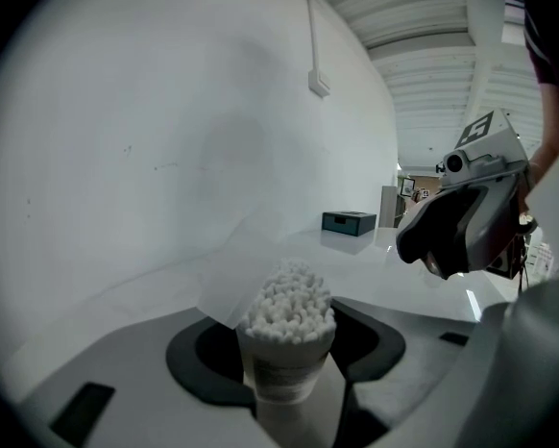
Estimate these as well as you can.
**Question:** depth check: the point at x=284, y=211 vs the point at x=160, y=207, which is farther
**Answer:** the point at x=284, y=211

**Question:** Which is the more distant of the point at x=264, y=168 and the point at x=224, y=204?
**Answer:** the point at x=264, y=168

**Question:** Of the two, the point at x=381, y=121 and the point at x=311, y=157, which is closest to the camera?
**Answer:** the point at x=311, y=157

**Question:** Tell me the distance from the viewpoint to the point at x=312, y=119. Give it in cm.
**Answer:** 45.5 centimeters

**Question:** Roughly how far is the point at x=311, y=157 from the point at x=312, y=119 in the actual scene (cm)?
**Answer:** 14.6 centimeters

